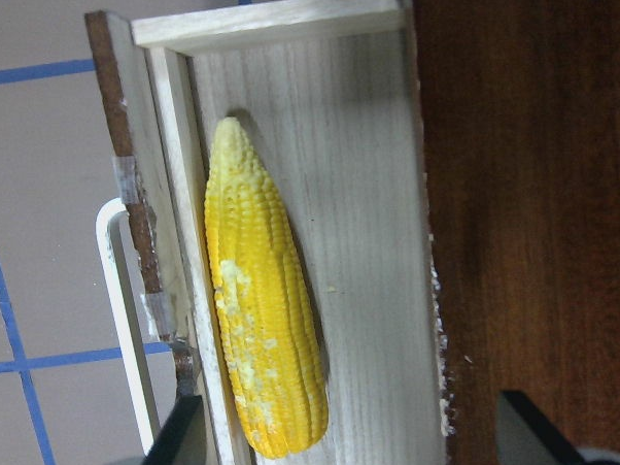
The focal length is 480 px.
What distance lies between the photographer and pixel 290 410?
0.268 metres

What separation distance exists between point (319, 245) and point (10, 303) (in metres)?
0.299

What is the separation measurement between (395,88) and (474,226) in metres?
0.119

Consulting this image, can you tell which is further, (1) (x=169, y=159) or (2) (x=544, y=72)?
(1) (x=169, y=159)

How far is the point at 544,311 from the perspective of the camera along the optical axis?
0.660 ft

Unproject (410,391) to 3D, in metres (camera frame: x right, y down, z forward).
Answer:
(0.068, 0.107, 0.322)

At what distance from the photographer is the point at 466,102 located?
7.33 inches

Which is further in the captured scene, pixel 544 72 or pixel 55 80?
pixel 55 80

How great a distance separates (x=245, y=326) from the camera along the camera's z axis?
25.6cm

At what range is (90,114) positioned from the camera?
386 mm

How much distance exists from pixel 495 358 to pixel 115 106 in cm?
19.2

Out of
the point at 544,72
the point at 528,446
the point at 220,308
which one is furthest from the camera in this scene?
the point at 220,308

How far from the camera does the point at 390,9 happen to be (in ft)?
0.719

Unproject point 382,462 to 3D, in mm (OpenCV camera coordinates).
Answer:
(51, 161, 335)

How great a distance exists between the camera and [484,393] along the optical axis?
0.683 feet

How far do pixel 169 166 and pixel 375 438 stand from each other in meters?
0.229

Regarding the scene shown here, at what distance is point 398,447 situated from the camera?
332 millimetres
